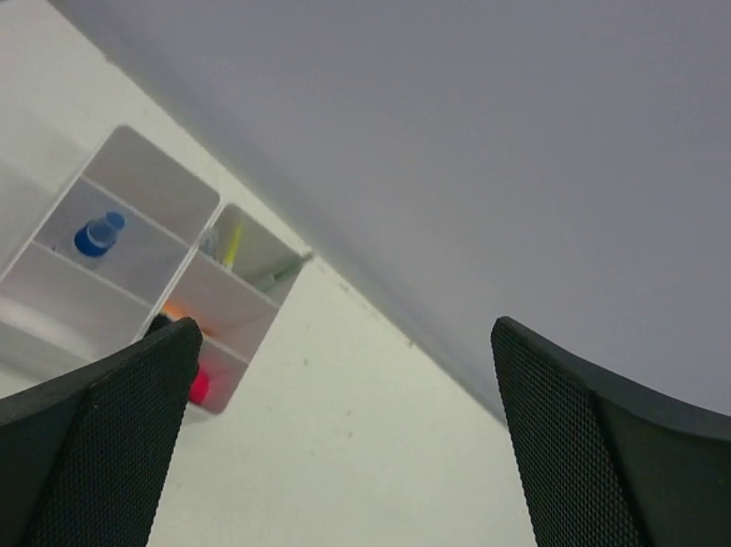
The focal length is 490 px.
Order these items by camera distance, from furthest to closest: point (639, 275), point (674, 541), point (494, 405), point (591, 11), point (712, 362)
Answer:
point (494, 405), point (712, 362), point (639, 275), point (591, 11), point (674, 541)

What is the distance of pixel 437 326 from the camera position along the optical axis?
2.670 ft

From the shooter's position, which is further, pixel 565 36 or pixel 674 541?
pixel 565 36

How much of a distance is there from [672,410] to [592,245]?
0.617 meters

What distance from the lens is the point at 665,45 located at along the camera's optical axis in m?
0.452

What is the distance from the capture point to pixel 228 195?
0.597m

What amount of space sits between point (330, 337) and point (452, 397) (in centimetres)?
29.5

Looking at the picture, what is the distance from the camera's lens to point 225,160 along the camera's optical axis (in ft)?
2.030

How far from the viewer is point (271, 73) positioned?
0.549m

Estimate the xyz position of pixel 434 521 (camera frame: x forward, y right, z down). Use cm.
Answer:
(67.5, 9.5, 34.4)

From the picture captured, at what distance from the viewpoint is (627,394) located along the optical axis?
0.085 meters

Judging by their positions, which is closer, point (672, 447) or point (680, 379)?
point (672, 447)

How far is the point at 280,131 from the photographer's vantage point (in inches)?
23.73

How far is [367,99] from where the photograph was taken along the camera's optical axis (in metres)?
0.549

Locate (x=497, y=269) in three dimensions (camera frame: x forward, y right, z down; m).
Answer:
(0.698, 0.190, -0.006)

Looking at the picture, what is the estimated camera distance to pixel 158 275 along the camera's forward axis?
395 mm

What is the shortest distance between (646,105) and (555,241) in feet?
0.660

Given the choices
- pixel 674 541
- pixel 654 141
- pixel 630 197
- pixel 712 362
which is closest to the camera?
pixel 674 541

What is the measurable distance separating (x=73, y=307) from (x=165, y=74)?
329 mm

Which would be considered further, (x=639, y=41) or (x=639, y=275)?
(x=639, y=275)

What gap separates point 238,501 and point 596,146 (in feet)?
1.731

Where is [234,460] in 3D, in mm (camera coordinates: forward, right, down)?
(475, -128, 183)

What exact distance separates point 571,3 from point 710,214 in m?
0.310
